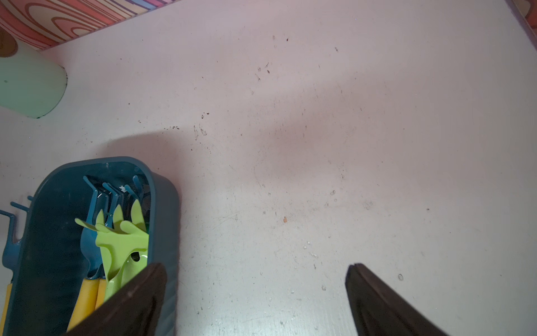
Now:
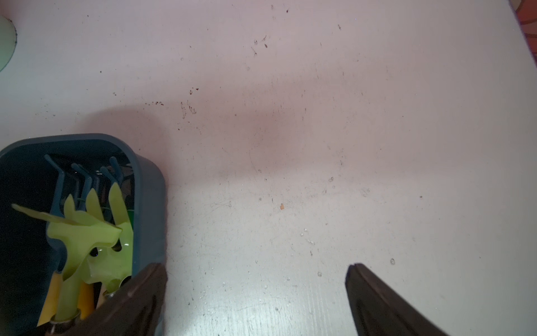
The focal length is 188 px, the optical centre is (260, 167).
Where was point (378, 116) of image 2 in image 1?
[378, 130]
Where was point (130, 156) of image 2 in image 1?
[147, 174]
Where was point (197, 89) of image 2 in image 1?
[208, 113]
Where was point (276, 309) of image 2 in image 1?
[281, 323]
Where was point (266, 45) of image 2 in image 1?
[268, 71]
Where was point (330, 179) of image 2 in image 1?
[332, 192]
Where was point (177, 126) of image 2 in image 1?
[190, 147]
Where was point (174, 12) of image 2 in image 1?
[189, 49]
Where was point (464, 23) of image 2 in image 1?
[463, 35]
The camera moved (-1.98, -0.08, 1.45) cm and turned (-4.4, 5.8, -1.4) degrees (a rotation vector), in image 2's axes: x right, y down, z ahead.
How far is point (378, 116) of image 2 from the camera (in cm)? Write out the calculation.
Match in image 1: (378, 130)
Lens distortion: small
Without the rotation = (378, 130) rotated by (4.4, -5.8, 1.4) degrees = (356, 120)
Disparity in x = 356 - 378 = -22 px
Pixels from centre = 356 - 260 = 96 px
Depth = (focal length * move right - pixels from centre * move ahead) / disparity = (188 * (-1.98) - 96 * 1.45) / (-22) = (-372.24 - 139.2) / (-22) = -511.44 / (-22) = 23.2 cm
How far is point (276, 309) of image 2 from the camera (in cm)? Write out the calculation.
Match in image 1: (281, 323)
Lens distortion: small, but non-square pixels can throw off triangulation
Depth by eye: about 20.1 cm
